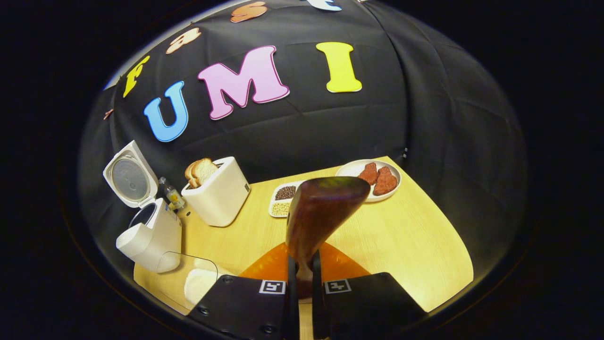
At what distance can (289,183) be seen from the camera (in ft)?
1.729

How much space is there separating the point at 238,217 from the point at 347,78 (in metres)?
0.744

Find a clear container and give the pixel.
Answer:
(188,278)

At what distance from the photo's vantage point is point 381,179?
0.405m

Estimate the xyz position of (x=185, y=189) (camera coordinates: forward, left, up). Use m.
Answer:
(0.361, 0.362, -0.054)

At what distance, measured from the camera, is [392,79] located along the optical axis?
49.8cm

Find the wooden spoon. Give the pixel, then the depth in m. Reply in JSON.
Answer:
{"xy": [316, 222], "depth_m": 0.074}

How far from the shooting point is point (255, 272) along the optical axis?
76 millimetres

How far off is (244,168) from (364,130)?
597 millimetres

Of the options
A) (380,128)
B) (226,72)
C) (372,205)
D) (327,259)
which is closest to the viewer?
(327,259)

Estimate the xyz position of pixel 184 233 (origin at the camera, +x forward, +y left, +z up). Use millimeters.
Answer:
(401, 454, -262)

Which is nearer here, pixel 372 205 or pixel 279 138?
pixel 372 205

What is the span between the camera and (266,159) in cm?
67.3

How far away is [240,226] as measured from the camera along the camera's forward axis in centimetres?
40.0

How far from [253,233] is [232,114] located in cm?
52.8

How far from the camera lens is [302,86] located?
520mm

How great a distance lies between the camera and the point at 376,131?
2.113ft

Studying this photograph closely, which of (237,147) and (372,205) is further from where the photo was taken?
(237,147)

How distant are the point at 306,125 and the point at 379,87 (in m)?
0.418
